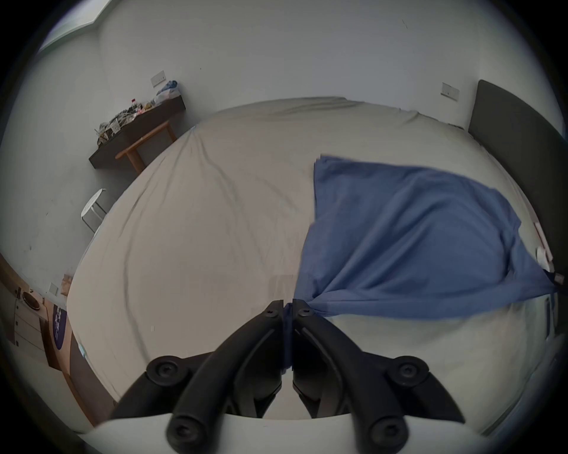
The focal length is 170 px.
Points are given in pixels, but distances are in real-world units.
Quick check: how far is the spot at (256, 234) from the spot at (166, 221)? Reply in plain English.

approx 229 millimetres

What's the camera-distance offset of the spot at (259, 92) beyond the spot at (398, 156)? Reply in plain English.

The spot at (259, 92) sits 563 millimetres further back.

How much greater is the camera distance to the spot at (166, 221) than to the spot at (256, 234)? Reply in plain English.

My estimate is 53 millimetres.

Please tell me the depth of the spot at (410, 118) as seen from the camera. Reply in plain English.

Somewhere near 617 millimetres.

